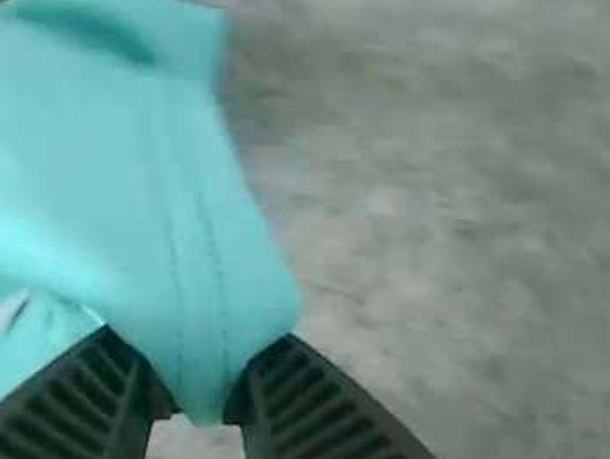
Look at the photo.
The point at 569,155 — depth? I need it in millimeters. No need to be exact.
286
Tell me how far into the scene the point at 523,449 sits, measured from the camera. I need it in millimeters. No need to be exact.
293
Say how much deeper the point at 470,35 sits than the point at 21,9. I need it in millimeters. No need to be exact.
54
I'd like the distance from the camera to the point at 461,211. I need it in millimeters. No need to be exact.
283
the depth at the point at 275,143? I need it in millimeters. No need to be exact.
274
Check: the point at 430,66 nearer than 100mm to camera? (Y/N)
N
